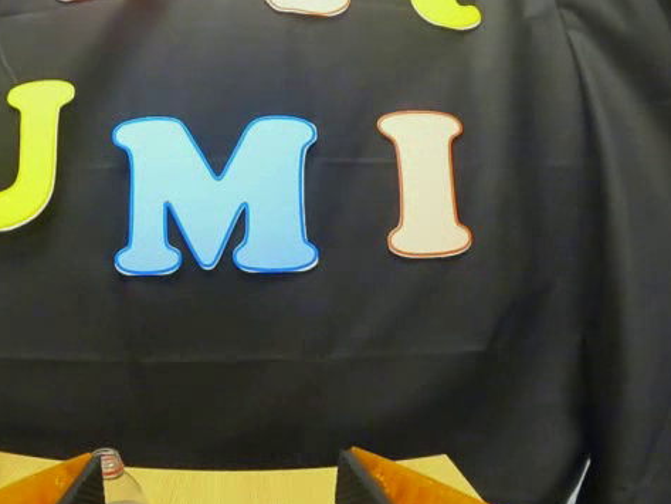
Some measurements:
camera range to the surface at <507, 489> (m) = 0.785
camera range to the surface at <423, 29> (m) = 0.824
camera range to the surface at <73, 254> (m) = 0.667
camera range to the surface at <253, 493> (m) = 0.574
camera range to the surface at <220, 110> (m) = 0.728
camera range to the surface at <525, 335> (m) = 0.831
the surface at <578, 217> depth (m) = 0.835
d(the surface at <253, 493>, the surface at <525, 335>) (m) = 0.591
